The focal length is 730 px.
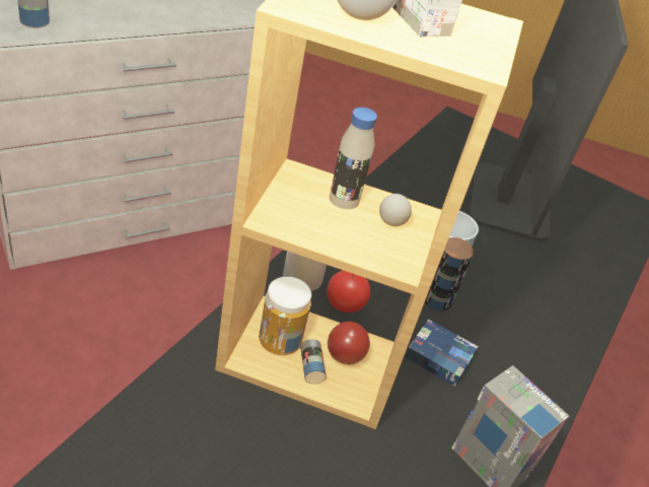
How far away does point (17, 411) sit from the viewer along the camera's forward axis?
77.20 inches

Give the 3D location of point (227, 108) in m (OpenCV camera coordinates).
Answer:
(-0.302, -0.422, 2.287)

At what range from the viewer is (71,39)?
6.278 ft

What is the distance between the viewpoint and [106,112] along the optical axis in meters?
2.09

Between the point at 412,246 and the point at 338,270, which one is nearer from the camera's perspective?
the point at 412,246

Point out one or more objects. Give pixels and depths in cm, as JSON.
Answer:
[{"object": "can", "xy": [449, 274], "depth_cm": 122.8}, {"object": "box", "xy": [441, 352], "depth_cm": 118.4}, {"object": "battery", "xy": [312, 361], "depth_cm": 110.1}, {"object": "monitor", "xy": [553, 119], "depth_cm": 134.7}]

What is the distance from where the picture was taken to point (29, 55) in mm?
1878

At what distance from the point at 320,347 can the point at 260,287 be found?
0.453 feet

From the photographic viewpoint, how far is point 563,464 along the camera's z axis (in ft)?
7.00

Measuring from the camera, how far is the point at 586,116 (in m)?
1.11

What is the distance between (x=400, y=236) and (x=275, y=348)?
0.29 metres

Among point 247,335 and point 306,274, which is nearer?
point 247,335

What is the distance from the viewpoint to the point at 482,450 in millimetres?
1032

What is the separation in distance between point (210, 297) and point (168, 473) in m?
1.41

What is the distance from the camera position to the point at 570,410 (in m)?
1.18

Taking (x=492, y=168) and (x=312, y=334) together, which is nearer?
(x=312, y=334)

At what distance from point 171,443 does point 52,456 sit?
15.5 centimetres

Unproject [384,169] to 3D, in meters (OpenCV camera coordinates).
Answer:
(0.130, -0.158, 1.580)
